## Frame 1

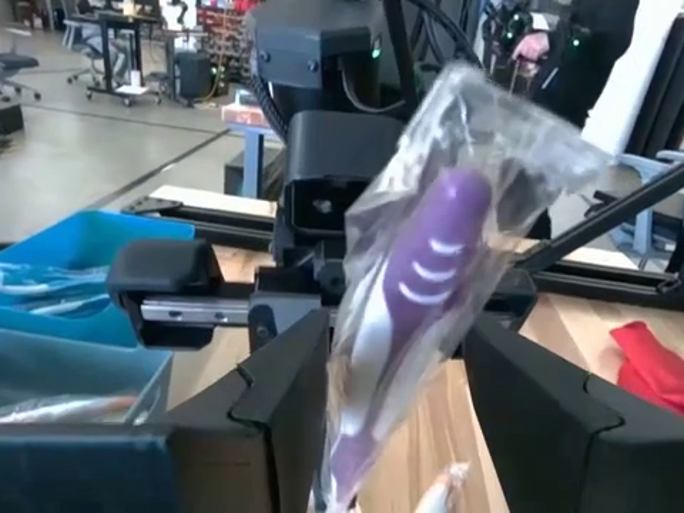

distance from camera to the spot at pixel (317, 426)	3.5 in.
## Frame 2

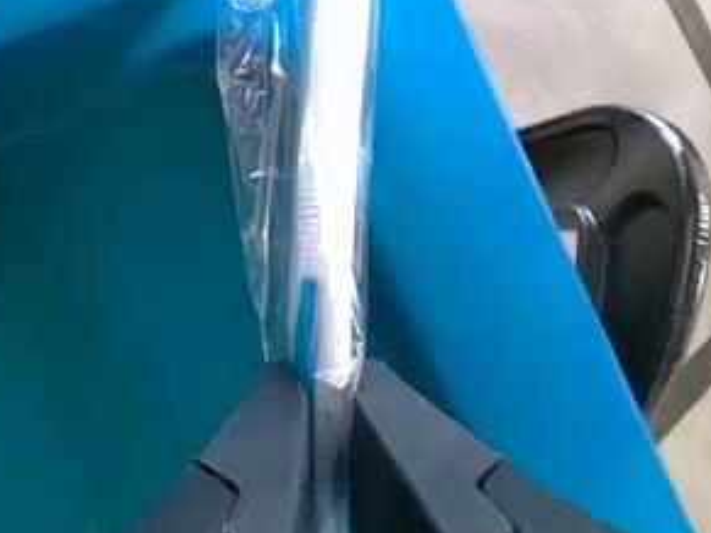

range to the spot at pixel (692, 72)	63.7 in.
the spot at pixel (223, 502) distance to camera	2.6 in.
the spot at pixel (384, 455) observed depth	3.1 in.
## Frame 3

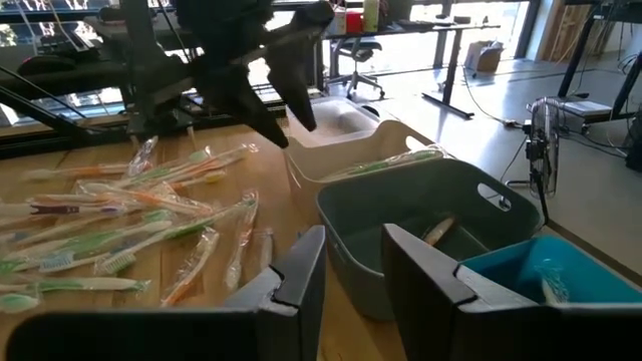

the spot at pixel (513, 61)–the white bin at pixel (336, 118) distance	209.0 in.
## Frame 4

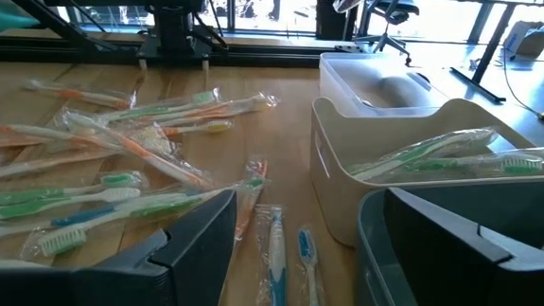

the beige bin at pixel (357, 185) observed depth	8.6 in.
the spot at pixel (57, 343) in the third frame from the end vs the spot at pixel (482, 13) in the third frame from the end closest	The spot at pixel (57, 343) in the third frame from the end.
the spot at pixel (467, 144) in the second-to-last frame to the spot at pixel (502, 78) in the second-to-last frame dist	84.3 in.
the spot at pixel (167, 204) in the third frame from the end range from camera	6.7 in.
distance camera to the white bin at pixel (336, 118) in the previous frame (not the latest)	26.9 in.
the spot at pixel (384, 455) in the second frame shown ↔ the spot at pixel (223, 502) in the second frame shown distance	0.7 in.
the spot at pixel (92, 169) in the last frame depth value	12.8 in.
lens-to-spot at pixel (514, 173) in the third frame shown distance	84.7 in.
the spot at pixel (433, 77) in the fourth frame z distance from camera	112.0 in.
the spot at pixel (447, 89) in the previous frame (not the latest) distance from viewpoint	128.6 in.
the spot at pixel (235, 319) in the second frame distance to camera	7.0 in.
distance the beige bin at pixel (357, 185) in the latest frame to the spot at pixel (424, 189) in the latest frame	1.9 in.
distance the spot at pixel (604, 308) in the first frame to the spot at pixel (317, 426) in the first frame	22.5 in.
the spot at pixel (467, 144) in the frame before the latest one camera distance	100.4 in.
